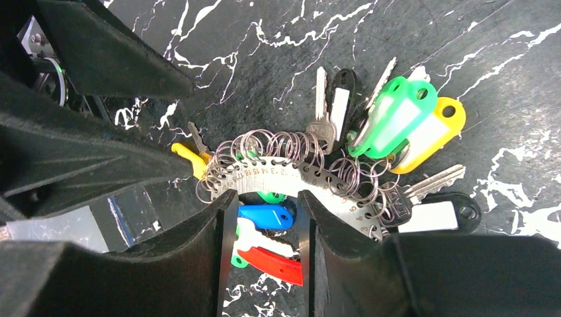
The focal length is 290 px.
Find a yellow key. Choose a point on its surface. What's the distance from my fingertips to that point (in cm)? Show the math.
Where the fingertips would meet: pixel (265, 195), depth ≈ 14.9 cm
Yellow key: pixel (440, 127), depth ≈ 13.8 cm
Forward = object depth − fingertip depth = 13.8 − 14.9 = -1.1 cm
Right of the fingertips ≈ 8.5 cm
Down from the fingertips ≈ -3.4 cm
Total distance = √(forward² + right² + down²) = √((-1.1)² + 8.5² + (-3.4)²) = 9.2 cm
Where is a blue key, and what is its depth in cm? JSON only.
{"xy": [269, 216], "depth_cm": 20.6}
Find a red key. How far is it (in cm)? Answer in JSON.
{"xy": [281, 267], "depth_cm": 21.0}
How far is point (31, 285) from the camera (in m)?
0.030
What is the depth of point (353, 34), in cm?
16.5
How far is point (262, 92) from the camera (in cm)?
20.4
